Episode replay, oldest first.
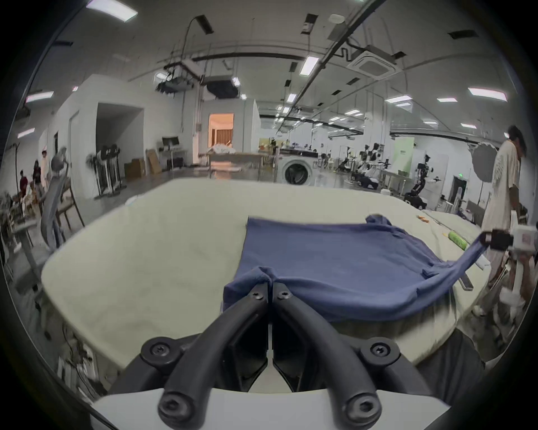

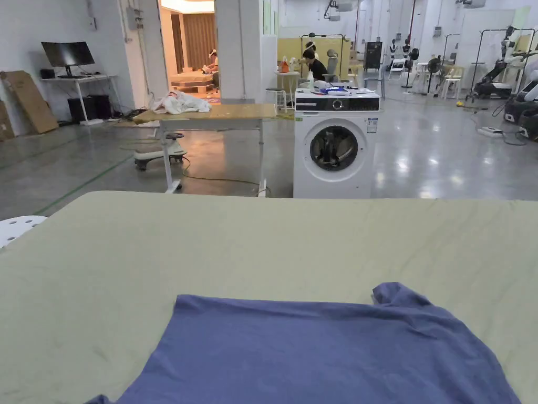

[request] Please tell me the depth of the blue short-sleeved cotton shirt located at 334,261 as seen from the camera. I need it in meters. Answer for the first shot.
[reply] Roughly 0.37 m from the viewpoint.
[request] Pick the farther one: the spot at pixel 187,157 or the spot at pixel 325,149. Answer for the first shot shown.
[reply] My answer is the spot at pixel 325,149.
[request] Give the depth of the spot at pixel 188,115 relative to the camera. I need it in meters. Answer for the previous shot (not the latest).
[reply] 5.22 m from the camera.
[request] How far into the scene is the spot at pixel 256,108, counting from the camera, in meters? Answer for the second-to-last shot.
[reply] That's 6.38 m.
